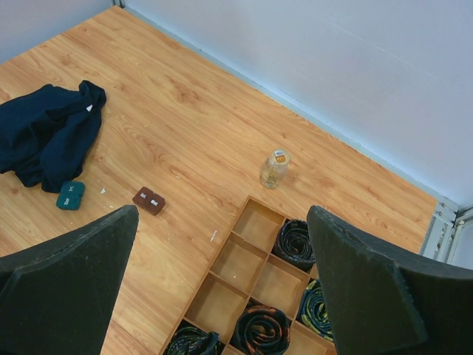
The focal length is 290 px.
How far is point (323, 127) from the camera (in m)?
0.78
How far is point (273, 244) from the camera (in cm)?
54.3
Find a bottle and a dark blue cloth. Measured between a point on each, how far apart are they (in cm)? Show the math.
Bottle: at (275, 168), depth ~ 59.6 cm
Dark blue cloth: at (48, 126), depth ~ 59.2 cm
Difference in the image plane ~ 47.9 cm
Depth difference = 59.6 - 59.2 = 0.4 cm
Distance = sqrt(difference in the image plane**2 + depth difference**2) = sqrt(47.9**2 + 0.4**2) = 47.9 cm
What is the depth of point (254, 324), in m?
0.46
